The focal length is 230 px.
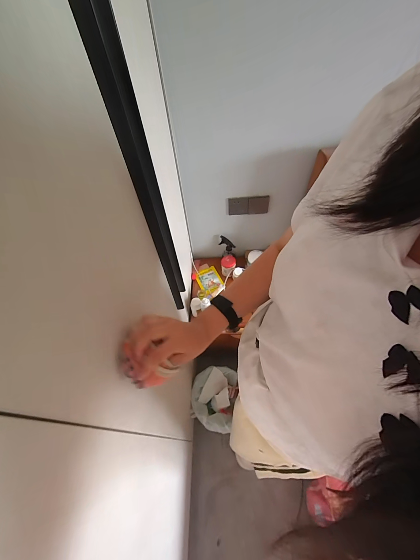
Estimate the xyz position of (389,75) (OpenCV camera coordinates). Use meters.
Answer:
(0.447, -0.509, 0.577)

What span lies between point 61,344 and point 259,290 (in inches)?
21.02

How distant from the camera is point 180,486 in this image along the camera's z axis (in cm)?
70.1

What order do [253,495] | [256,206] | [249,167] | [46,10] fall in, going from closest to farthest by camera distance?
[46,10] → [249,167] → [256,206] → [253,495]

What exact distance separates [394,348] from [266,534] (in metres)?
1.318

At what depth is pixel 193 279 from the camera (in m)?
1.165

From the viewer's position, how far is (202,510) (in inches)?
42.78

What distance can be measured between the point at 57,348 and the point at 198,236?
714mm

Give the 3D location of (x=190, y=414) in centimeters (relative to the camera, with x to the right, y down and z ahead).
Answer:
(-8.6, 60.9, 104.7)

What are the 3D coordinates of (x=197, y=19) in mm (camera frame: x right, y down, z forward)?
(-20, -411, 365)

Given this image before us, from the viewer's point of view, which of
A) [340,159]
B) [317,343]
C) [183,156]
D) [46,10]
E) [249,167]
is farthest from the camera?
[249,167]

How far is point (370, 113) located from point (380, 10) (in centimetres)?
43.4

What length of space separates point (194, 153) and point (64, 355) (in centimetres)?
69.4

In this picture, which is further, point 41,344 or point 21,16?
point 41,344

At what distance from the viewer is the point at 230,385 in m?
1.157

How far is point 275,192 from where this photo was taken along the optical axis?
0.941 metres

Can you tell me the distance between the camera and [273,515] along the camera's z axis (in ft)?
3.368

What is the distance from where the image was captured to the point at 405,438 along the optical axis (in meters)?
0.136

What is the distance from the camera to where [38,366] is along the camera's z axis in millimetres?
565

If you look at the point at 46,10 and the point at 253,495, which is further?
the point at 253,495

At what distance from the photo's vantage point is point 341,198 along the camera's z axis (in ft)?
0.522

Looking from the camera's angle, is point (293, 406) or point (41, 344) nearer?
point (293, 406)

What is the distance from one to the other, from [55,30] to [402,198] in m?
0.492
